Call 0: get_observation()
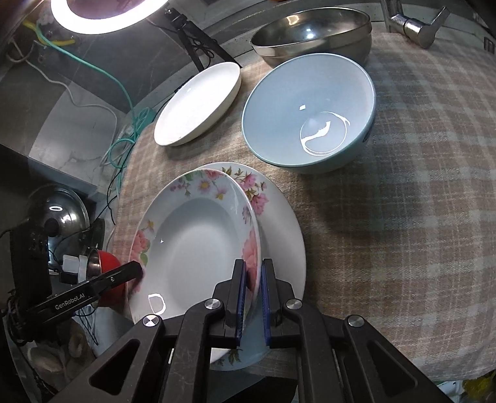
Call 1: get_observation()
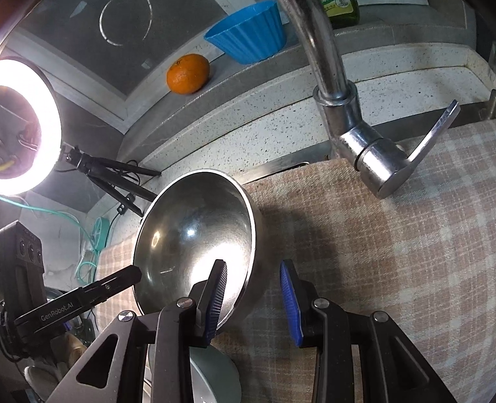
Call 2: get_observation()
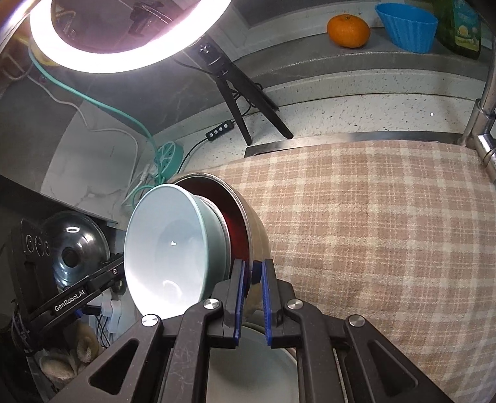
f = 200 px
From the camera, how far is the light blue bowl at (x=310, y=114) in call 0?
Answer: approximately 16.5cm
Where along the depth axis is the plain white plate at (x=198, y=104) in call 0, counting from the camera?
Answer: approximately 32.0cm
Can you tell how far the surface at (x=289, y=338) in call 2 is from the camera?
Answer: approximately 6.3cm
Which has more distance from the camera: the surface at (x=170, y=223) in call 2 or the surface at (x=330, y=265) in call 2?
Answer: the surface at (x=330, y=265) in call 2
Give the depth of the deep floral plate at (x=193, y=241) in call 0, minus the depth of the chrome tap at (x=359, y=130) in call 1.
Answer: 5.6cm
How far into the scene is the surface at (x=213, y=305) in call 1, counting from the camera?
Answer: approximately 8.2cm
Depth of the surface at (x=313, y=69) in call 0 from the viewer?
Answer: approximately 14.1cm
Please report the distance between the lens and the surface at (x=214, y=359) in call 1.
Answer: approximately 12.8cm
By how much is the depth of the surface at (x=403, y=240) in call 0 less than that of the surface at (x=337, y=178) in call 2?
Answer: 12.0cm
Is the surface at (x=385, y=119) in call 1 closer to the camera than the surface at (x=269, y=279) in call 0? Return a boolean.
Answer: false
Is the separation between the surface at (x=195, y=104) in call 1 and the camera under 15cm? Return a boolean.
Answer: false
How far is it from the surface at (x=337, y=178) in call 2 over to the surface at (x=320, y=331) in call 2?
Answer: approximately 21.2cm
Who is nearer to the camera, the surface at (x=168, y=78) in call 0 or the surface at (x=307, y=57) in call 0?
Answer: the surface at (x=307, y=57) in call 0
